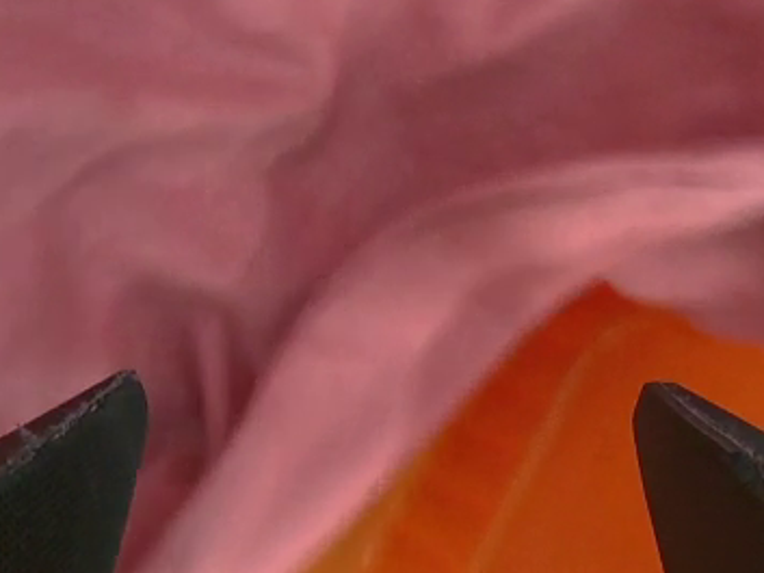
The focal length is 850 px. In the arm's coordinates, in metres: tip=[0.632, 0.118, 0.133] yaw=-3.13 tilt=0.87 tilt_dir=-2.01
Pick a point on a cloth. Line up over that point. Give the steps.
Cloth: at (262, 117)
Going straight down, the gripper lands at: (345, 364)
Gap right in the image ≈ -0.010 m
Gap up in the image ≈ 0.049 m
Image right, in the arm's axes = (cos(yaw), sin(yaw)) = (cos(-3.13), sin(-3.13)) = (-1.000, -0.012)
Image up, in the arm's axes = (-sin(yaw), cos(yaw)) = (0.012, -1.000)
Move = gap right × image right + gap up × image up = -0.010 × (-1.000, -0.012) + 0.049 × (0.012, -1.000) = (0.011, -0.049) m
Goal = tip + move = (0.632, 0.118) + (0.011, -0.049) = (0.643, 0.069) m
Length of the move = √(0.011² + (-0.049)²) = 0.050 m
Lined up to begin with (within 0.02 m)? 0.050 ≥ 0.02, so no
